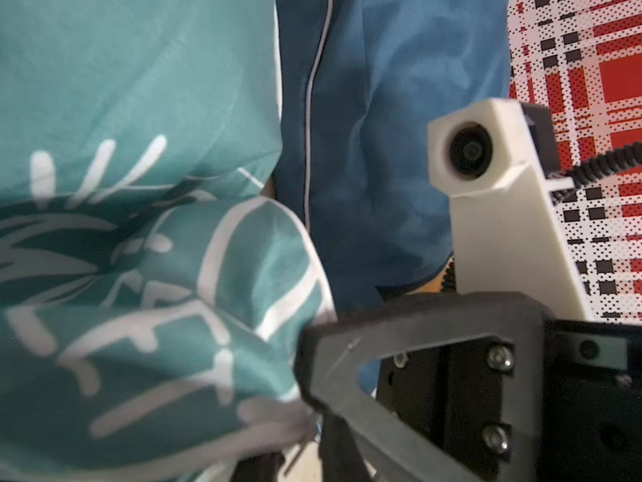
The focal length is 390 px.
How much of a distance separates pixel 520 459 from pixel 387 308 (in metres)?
0.056

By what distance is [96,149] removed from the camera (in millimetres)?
83

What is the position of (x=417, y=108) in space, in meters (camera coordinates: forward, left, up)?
(0.252, -0.061, 0.080)

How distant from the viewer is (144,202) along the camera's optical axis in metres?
0.106

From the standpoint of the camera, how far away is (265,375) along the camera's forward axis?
8.4 centimetres

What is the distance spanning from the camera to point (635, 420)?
11.6 cm

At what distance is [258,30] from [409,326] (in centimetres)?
9.4

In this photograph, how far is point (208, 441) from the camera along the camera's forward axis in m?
0.074

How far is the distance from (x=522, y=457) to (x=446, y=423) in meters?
0.022

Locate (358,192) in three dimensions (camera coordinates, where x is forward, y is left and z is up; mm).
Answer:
(251, -23, 30)

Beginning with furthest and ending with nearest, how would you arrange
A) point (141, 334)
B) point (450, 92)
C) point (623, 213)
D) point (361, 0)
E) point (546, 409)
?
point (623, 213) > point (450, 92) > point (361, 0) > point (546, 409) > point (141, 334)

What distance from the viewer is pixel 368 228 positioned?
0.832ft

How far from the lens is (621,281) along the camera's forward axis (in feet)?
2.106

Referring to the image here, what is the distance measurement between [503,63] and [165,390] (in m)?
0.324

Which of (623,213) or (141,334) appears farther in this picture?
(623,213)

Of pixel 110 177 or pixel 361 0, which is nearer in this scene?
pixel 110 177

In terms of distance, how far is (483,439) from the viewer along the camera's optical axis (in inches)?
4.81

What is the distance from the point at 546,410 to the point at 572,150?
67.5 cm

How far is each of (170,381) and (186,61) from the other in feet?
0.221

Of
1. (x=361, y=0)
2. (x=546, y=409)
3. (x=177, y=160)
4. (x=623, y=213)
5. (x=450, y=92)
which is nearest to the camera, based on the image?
(x=177, y=160)

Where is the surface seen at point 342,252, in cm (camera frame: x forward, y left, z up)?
(25.5, -1.3, -0.7)

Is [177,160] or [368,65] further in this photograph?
[368,65]

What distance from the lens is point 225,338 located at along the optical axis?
0.080 m
